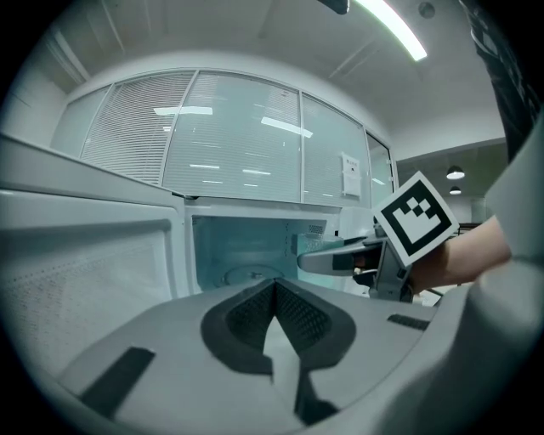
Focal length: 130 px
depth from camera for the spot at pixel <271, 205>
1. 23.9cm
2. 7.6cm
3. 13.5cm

1. 23.9cm

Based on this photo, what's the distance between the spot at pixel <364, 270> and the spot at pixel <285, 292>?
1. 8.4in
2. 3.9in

2. 3.9in

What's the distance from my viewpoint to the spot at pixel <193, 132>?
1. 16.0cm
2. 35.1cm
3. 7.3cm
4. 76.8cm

4. 76.8cm

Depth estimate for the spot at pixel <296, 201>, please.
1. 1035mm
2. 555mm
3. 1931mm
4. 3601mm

1. 1035mm

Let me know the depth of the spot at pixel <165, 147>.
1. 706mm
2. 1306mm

1. 706mm

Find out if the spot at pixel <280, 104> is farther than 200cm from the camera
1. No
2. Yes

1. No

